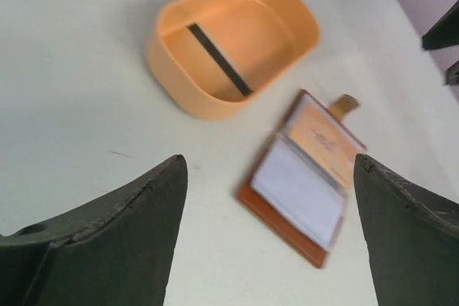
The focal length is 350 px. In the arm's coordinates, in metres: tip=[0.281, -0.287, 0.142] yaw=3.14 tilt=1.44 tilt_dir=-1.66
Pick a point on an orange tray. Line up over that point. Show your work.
Orange tray: at (235, 35)
Spot straight below the gripper: (166, 227)
Error right in the picture ≈ 0.040 m
Error up in the picture ≈ 0.200 m
Picture right, in the arm's axes = (cos(yaw), sin(yaw)) = (cos(3.14), sin(3.14)) = (-1.000, 0.002)
Picture up, in the arm's axes = (-sin(yaw), cos(yaw)) = (-0.002, -1.000)
Move = error right × picture right + error up × picture up = 0.040 × (-1.000, 0.002) + 0.200 × (-0.002, -1.000) = (-0.040, -0.200) m
New position = tip + move = (0.281, -0.287) + (-0.040, -0.200) = (0.241, -0.487) m
Length of the move = √((-0.040)² + (-0.200)²) = 0.204 m
Lined up before moving (within 0.02 m)? 0.204 ≥ 0.02, so no
